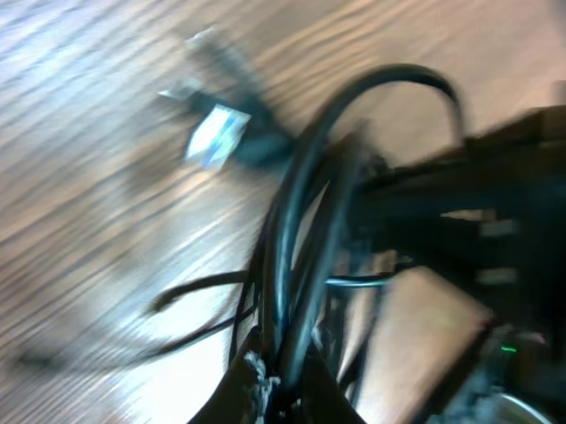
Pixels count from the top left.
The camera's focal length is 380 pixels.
Which one is deeper in the image, the point at (123, 22) or the point at (538, 173)? point at (123, 22)
State how much farther from the camera the point at (57, 332) is than the point at (548, 223). [centimeters] Leave out the unit. 11.3
Depth-wise, which is further back, the point at (236, 105) or the point at (12, 259)? point at (236, 105)
what is distance of the point at (138, 119) to the camera
[centimeters] Leave out the unit. 22.0
